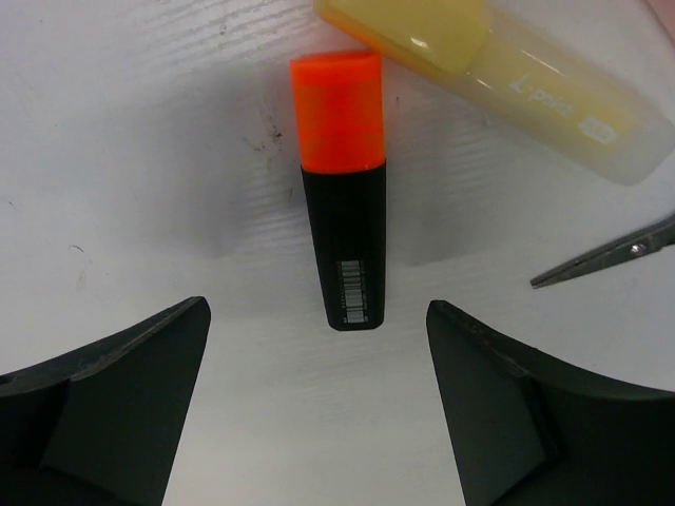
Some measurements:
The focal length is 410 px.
To drag a cursor across this photo from the orange highlighter at <335, 84> to the yellow highlighter at <465, 44>, which way would you move the mouse, left or right?

right

If the arm carries something sideways from the yellow highlighter at <465, 44> to the orange highlighter at <335, 84>, which direction does it move across the picture, right or left?

left

